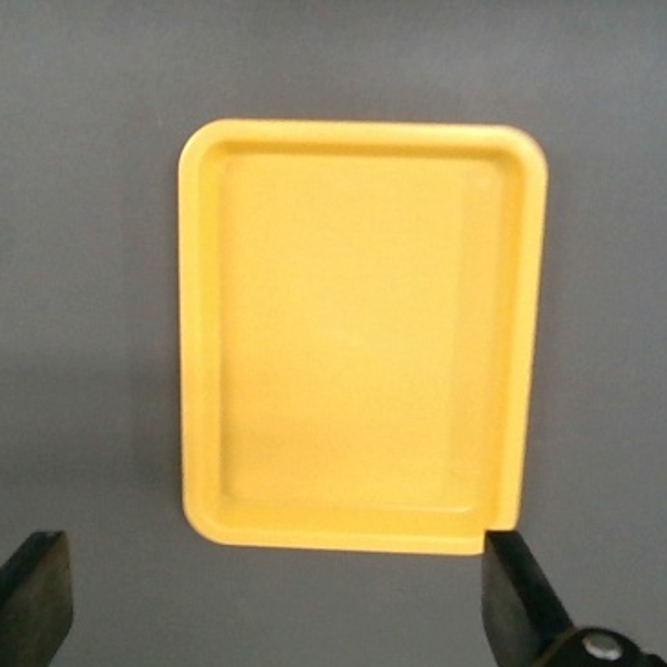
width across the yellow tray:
0.27 m
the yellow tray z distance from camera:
0.55 m
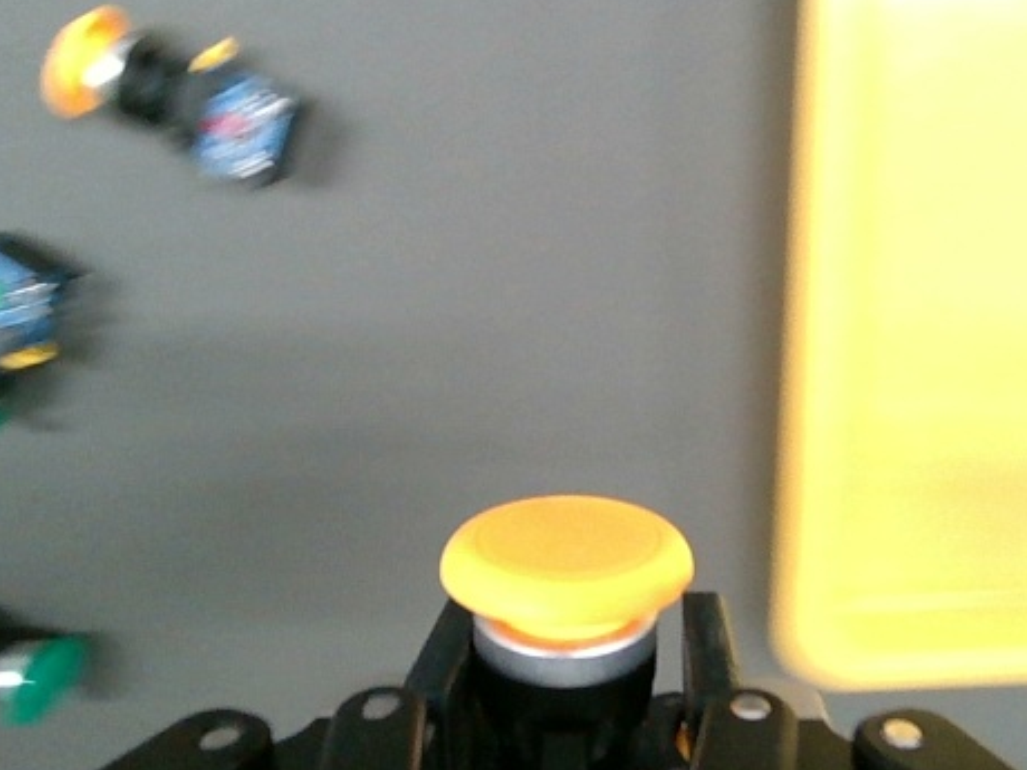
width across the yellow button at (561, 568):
0.04 m
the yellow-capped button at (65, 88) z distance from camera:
0.30 m
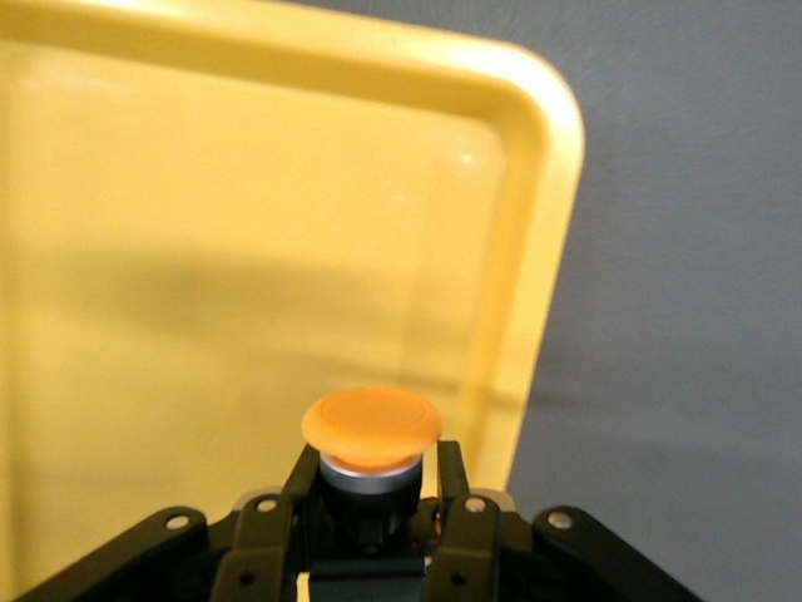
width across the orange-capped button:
0.04 m
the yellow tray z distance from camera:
0.21 m
